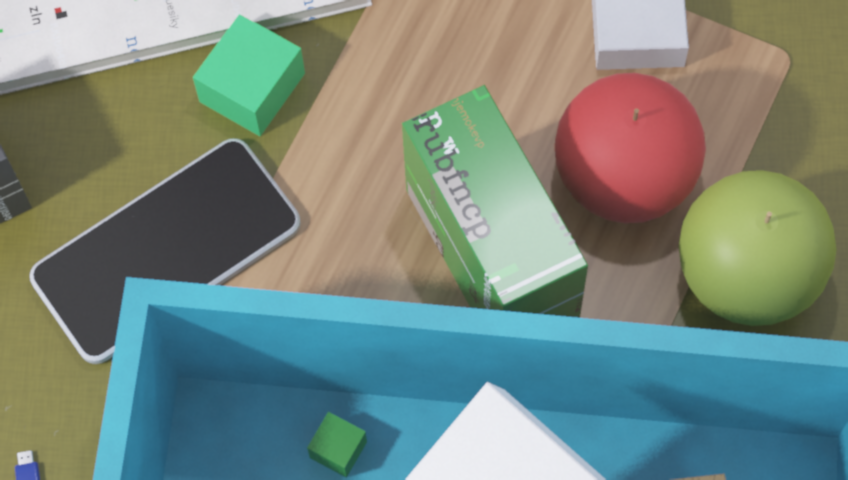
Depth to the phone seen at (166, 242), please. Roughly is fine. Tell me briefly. Approximately 114 centimeters.
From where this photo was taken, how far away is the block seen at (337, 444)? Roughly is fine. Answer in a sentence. That's 108 centimeters.
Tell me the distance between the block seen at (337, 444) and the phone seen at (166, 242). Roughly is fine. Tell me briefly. Roughly 16 centimeters in a straight line.
